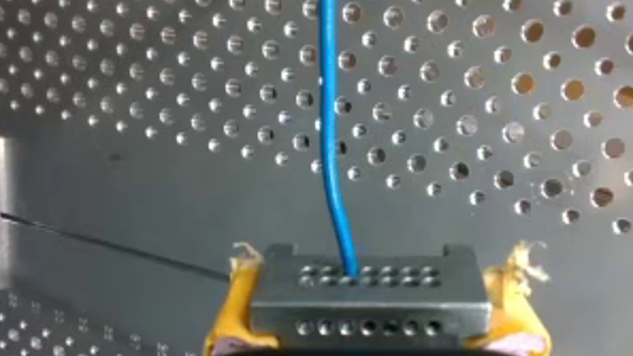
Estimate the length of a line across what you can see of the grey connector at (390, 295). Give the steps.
Real size ≈ 4.3 cm
Edge pixels: (254, 294), (487, 297)
Size in pixels = √((487 − 254)² + (297 − 294)²) = 233 px
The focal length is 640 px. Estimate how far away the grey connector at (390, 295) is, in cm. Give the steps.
Distance from the camera = focal length × real size ÷ size in pixels = 640 × 4.3 ÷ 233 = 11.8 cm
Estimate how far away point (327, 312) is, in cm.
11.5
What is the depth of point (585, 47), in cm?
25.2
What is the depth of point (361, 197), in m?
0.304
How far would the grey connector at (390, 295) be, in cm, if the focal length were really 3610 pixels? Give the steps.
Distance from the camera = focal length × real size ÷ size in pixels = 3610 × 4.3 ÷ 233 = 66.6 cm
